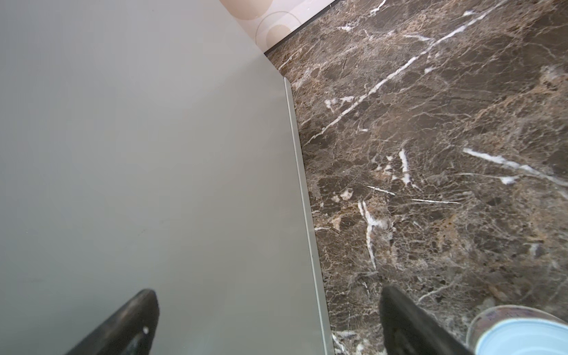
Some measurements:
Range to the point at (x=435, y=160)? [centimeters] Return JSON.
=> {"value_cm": 25.8}
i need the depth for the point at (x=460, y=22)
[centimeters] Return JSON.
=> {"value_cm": 28.1}
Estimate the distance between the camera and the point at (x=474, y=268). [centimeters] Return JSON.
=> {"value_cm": 22.0}
